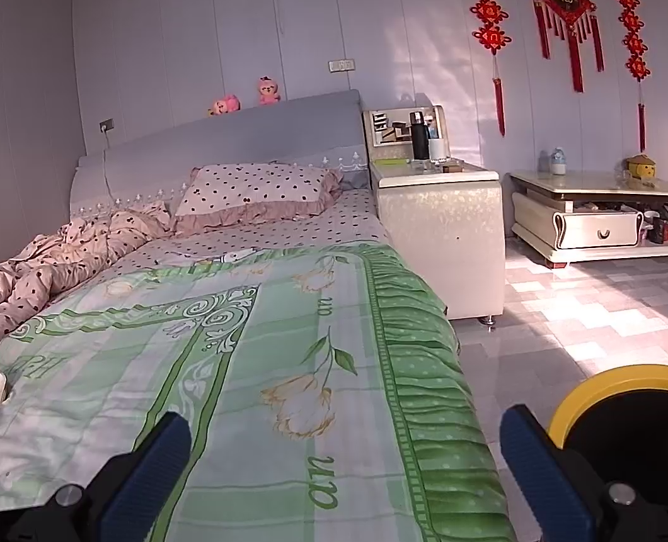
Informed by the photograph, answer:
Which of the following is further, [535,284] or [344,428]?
[535,284]

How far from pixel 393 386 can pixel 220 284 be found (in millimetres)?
555

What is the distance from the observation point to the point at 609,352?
115.1cm

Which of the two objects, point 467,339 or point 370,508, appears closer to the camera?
point 370,508

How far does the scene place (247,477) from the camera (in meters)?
0.32

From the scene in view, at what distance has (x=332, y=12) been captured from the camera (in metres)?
2.09

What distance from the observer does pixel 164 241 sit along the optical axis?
168.8 centimetres

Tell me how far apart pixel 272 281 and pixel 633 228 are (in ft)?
6.92

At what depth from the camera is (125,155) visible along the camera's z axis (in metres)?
2.25

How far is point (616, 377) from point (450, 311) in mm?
1155

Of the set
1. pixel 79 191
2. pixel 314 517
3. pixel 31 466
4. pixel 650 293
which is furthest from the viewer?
pixel 79 191

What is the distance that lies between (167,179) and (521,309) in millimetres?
2042

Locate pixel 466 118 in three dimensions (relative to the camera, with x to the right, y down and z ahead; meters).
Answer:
(0.845, -1.007, 2.285)

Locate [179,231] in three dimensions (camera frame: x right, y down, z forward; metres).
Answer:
(-0.749, -0.203, 1.774)

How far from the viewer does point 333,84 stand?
7.441 feet

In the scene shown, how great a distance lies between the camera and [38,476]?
320mm

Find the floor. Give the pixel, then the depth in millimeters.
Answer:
(628, 305), 1422 millimeters

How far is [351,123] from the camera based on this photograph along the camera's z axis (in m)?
2.10
